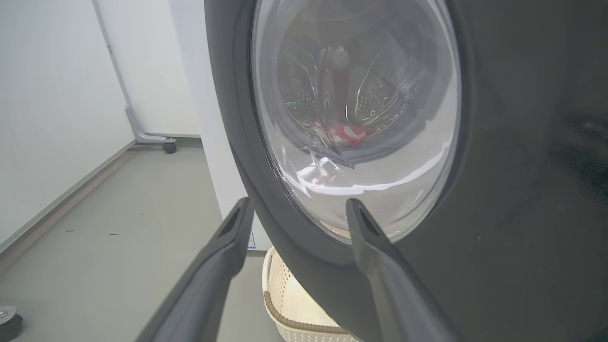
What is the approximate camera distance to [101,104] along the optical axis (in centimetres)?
82.1

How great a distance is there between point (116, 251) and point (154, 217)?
136mm

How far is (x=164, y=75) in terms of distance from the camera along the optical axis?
2.887 ft

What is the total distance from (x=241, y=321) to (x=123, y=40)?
101.0 centimetres

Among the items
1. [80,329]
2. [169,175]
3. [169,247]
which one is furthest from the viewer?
[169,175]

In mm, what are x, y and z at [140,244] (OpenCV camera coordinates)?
(-459, 213, 629)

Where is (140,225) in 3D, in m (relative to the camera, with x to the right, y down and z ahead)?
(-0.503, 0.175, 0.690)

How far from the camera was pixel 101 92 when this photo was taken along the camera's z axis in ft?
2.670

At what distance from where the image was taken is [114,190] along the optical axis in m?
0.830

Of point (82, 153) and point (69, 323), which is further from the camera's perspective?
point (82, 153)

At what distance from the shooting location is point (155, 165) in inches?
38.48

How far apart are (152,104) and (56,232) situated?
55.7cm

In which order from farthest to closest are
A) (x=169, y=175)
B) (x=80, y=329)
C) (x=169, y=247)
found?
(x=169, y=175) → (x=169, y=247) → (x=80, y=329)

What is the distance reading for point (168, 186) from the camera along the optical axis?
2.786ft

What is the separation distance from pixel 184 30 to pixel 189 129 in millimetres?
772

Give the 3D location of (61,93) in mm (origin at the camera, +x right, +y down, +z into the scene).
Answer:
(-750, -232, 664)

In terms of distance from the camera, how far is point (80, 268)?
0.556m

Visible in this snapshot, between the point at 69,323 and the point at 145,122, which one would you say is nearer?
the point at 69,323

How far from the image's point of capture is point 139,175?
35.89 inches

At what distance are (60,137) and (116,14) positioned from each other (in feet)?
1.507

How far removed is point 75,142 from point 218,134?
684mm

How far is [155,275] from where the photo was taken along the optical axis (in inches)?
21.71

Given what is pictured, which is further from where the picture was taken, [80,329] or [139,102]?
[139,102]
